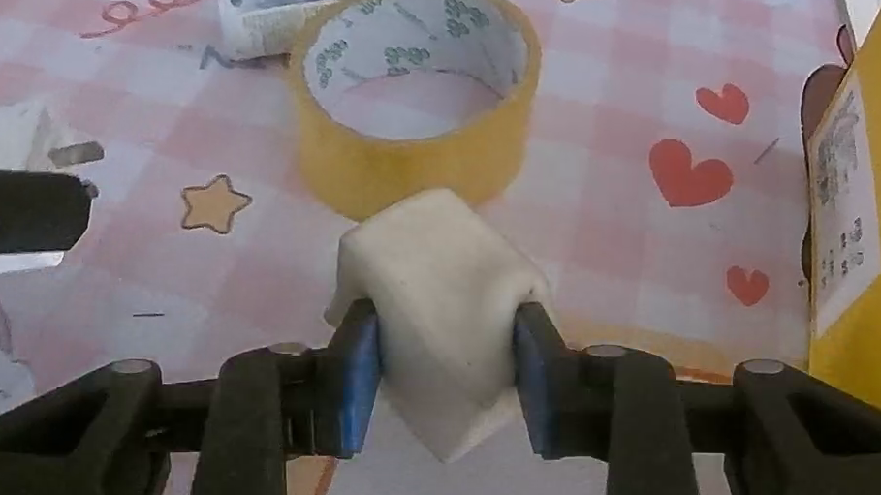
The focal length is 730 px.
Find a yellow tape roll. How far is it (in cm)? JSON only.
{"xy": [431, 25], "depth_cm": 28.7}
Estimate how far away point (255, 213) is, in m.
0.253
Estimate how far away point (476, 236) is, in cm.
14.8
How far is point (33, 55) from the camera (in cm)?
30.4
